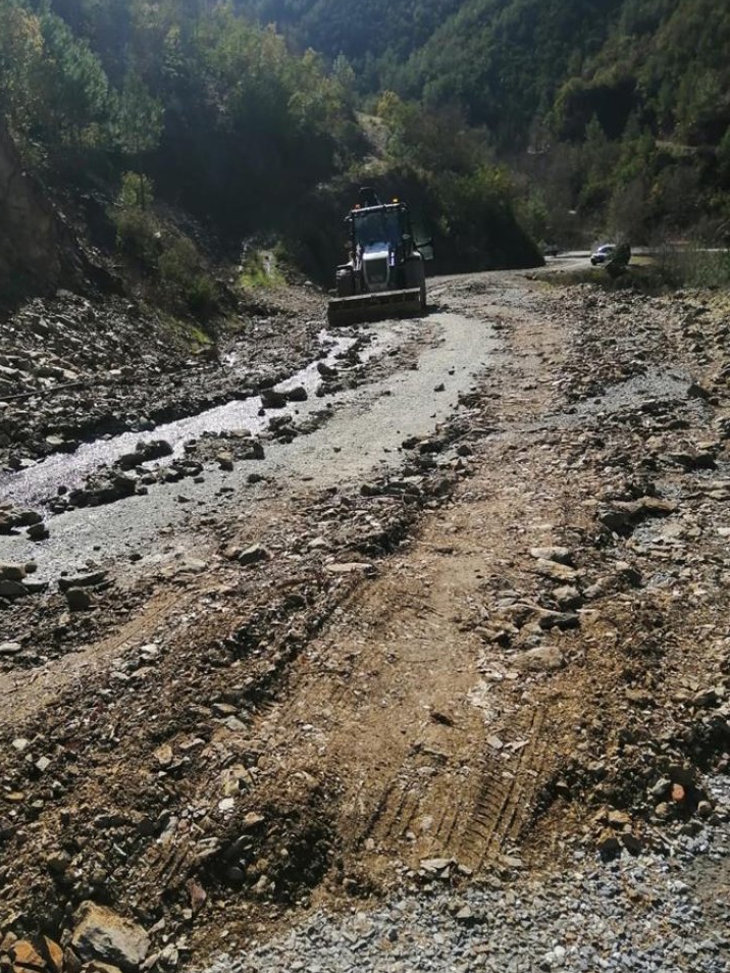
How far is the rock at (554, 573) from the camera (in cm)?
643.8
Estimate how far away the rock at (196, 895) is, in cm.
388.9
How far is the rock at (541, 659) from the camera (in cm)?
531.6
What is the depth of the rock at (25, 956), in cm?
361.3
